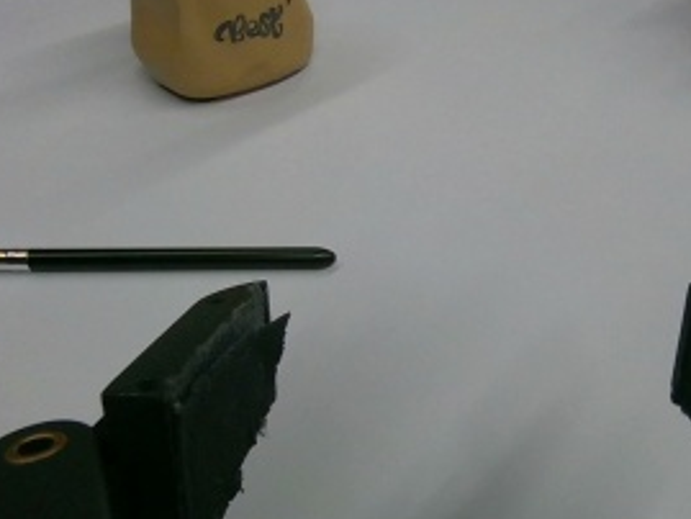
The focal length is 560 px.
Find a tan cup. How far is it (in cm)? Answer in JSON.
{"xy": [219, 21], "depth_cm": 23.7}
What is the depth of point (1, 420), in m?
0.158
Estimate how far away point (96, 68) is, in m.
0.275
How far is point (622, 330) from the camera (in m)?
0.198
